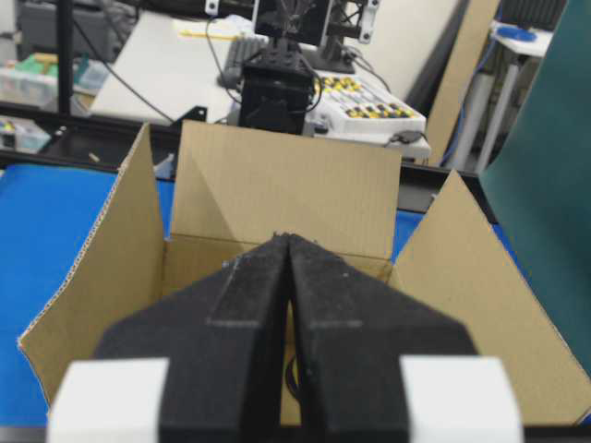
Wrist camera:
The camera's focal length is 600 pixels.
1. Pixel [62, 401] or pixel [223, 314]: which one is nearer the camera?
Pretty sure it's pixel [62, 401].
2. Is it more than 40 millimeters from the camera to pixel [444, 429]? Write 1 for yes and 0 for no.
1
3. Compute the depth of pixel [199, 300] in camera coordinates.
It's 111 millimeters away.
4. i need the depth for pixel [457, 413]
Depth: 79 millimeters.
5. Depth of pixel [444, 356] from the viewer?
84 millimeters from the camera.
